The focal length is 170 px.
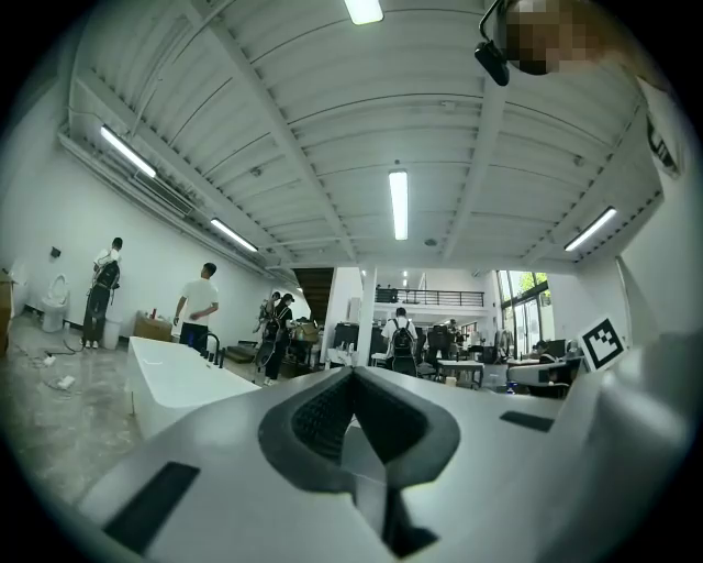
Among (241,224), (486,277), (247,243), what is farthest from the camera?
(486,277)

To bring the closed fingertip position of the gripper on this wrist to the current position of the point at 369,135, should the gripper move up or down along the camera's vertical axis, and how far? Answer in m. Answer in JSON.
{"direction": "up", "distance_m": 1.593}

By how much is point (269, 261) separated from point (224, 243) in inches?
53.77

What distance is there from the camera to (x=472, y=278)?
6306mm

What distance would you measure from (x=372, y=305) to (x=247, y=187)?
3185 mm

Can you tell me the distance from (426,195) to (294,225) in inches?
96.88

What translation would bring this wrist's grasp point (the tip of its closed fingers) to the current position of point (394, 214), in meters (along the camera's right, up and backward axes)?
(0.566, 0.947, -1.937)

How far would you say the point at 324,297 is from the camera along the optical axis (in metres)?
5.14

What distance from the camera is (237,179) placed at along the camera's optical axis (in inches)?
80.16

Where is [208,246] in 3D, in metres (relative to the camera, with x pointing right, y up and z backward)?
(-3.613, 0.919, -3.397)

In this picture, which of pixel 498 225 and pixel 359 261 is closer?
pixel 498 225

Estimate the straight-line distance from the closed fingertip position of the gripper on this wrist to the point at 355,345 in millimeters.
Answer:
3540

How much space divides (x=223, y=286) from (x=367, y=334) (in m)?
3.98

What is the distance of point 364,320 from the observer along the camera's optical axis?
3408mm

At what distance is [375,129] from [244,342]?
585.1 cm

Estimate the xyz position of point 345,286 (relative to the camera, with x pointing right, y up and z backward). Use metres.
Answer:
(-0.157, -0.095, -4.672)

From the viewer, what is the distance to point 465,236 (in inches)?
104.23

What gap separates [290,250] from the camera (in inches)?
165.90

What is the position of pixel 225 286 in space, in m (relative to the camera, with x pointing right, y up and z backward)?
(-3.446, -0.092, -3.946)

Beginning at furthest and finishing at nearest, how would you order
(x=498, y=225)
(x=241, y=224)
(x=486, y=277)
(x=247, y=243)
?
(x=486, y=277)
(x=247, y=243)
(x=241, y=224)
(x=498, y=225)

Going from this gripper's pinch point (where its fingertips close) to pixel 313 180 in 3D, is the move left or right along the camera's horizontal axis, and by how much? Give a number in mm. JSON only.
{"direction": "left", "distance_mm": 493}

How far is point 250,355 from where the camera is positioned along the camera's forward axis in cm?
377.2

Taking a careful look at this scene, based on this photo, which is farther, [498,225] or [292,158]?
[498,225]

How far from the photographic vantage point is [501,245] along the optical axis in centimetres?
261.6

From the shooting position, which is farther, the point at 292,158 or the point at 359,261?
the point at 359,261

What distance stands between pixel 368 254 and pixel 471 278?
5477 millimetres

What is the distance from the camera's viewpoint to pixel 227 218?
279.9cm
